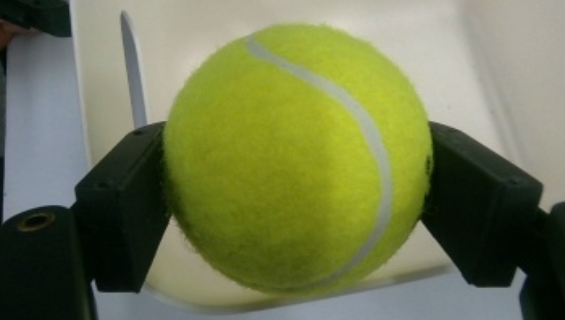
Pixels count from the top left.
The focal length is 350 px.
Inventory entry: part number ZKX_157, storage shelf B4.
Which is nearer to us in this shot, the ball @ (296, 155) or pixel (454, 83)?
the ball @ (296, 155)
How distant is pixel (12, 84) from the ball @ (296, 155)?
around 29.4 cm
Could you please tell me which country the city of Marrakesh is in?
Marrakesh is in Morocco.
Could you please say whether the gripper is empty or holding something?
Holding something
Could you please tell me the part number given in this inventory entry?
The part number is ZKX_157.
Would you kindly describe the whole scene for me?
A fuzzy yellow-green tennis ball is held between two black gripper jaws, one on each side. Behind it is a cream-coloured container with raised sides, resting on a pale surface.
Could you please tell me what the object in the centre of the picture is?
It is a yellow-green tennis ball with a pale curved seam.
